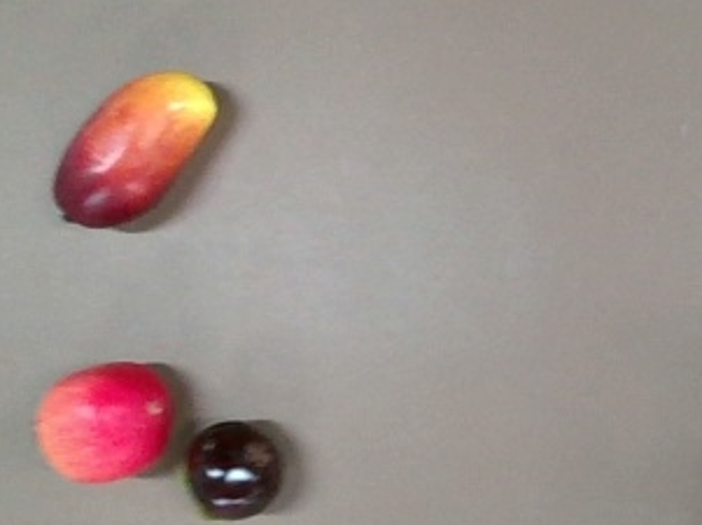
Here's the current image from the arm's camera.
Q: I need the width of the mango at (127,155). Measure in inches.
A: About 2.5in, judging by the image.
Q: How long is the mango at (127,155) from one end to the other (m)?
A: My estimate is 0.112m.
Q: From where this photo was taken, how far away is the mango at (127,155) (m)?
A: I'd estimate 0.552m.
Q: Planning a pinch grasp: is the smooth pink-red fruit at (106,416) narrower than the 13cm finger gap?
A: Yep
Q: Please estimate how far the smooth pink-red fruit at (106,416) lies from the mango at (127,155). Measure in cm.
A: Estimated: 15.9cm.
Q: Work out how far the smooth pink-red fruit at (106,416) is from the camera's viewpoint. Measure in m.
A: Maybe 0.541m.
